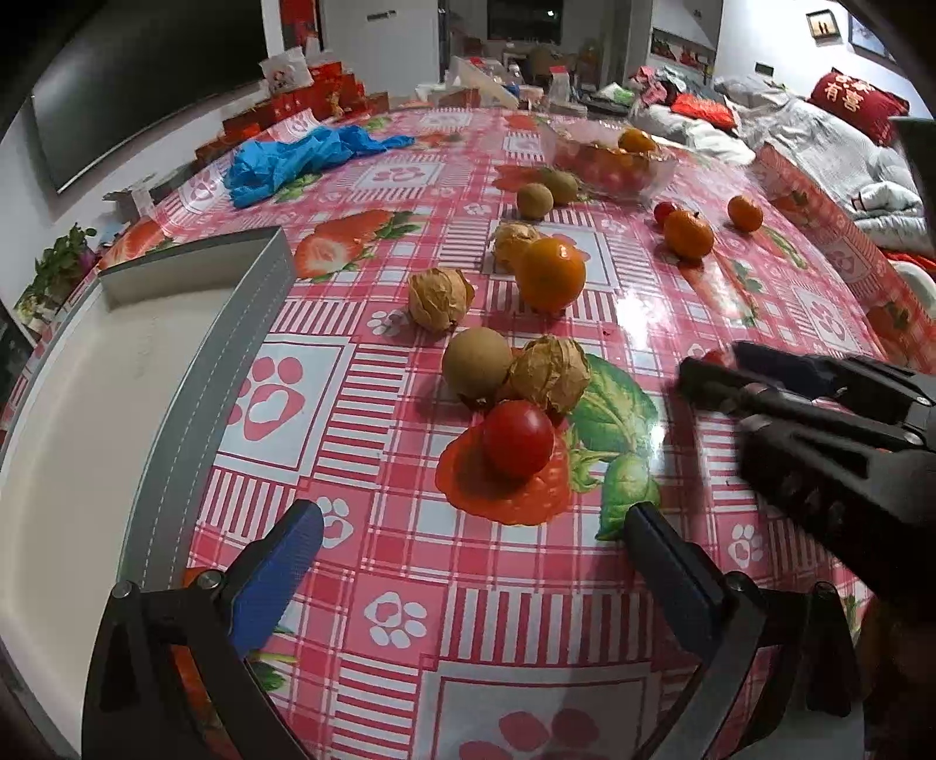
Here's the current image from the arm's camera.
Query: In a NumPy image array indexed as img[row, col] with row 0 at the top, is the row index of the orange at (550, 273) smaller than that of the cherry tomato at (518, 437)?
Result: yes
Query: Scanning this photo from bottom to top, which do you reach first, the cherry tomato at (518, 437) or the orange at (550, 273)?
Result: the cherry tomato
